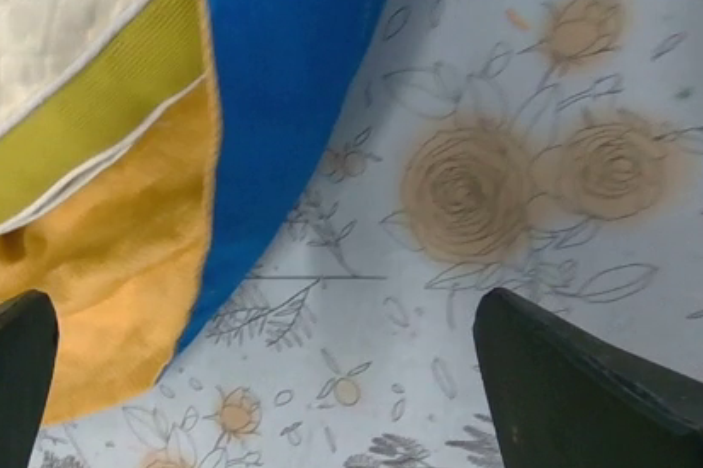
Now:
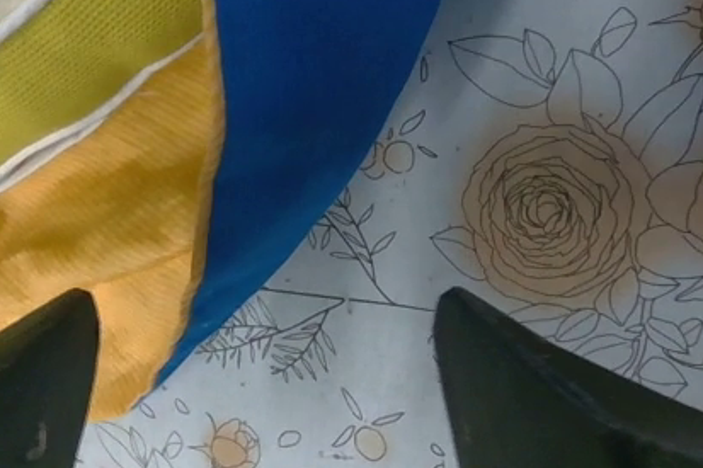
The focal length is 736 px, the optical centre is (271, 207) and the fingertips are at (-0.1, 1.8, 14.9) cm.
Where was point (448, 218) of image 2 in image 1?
[392, 206]
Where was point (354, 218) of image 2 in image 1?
[324, 214]
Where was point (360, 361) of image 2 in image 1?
[334, 325]
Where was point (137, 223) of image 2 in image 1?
[156, 227]
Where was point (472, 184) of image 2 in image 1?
[407, 178]
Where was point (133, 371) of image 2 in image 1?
[156, 356]
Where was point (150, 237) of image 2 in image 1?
[167, 235]
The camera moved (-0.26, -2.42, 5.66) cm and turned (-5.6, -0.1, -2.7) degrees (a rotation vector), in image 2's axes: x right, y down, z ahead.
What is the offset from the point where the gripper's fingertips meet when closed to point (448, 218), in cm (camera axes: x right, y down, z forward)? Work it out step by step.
Same point in image 1: (392, 206)
Lens distortion: small
Without the rotation = (392, 206) rotated by (5.6, 0.1, 2.7) degrees = (395, 140)
Shift in y = 140 - 218 = -78 px
Pixels from centre = 140 - 207 = -67 px
Depth = (focal length * move down - pixels from centre * move ahead) / shift = (736 * (-2.42) - (-67) * 5.66) / (-78) = (-1781.12 - (-379.22)) / (-78) = -1401.9 / (-78) = 18.0 cm
Right of the camera = (x - centre x) * depth / focal length = (448 - 271) * 18.0 / 736 = 4.3 cm
Down from the camera = (y - centre y) * depth / focal length = (218 - 207) * 18.0 / 736 = 0.3 cm
From the fingertips = (right, down, depth) - fingertips = (4.3, 0.3, 18.0) - (-0.1, 1.8, 14.9) = (4.4, -1.5, 3.1) cm
Is that point where the fingertips would close? no
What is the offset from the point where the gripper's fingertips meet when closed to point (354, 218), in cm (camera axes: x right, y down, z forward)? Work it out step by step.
Same point in image 1: (324, 214)
Lens distortion: small
Without the rotation = (324, 214) rotated by (5.6, 0.1, 2.7) degrees = (327, 144)
Shift in y = 144 - 218 = -74 px
Pixels from centre = 144 - 207 = -63 px
Depth = (focal length * move down - pixels from centre * move ahead) / shift = (736 * (-2.42) - (-63) * 5.66) / (-74) = (-1781.12 - (-356.58)) / (-74) = -1424.54 / (-74) = 19.3 cm
Right of the camera = (x - centre x) * depth / focal length = (354 - 271) * 19.3 / 736 = 2.2 cm
Down from the camera = (y - centre y) * depth / focal length = (218 - 207) * 19.3 / 736 = 0.3 cm
From the fingertips = (right, down, depth) - fingertips = (2.2, 0.3, 19.3) - (-0.1, 1.8, 14.9) = (2.3, -1.5, 4.4) cm
Is that point where the fingertips would close? no
